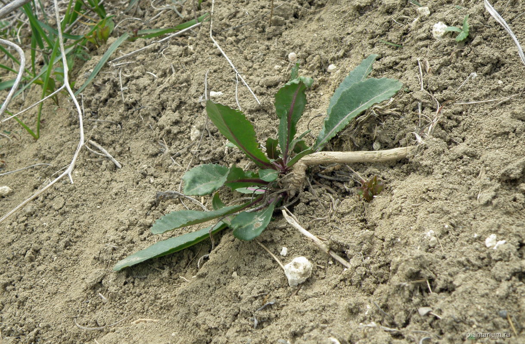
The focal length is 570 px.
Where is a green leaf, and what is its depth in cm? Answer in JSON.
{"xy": [168, 246], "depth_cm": 42.1}
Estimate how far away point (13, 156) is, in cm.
56.2
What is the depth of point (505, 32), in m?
0.435
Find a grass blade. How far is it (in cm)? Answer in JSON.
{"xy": [103, 61], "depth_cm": 57.5}
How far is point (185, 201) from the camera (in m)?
0.469
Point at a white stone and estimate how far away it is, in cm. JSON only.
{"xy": [298, 271], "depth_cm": 38.4}
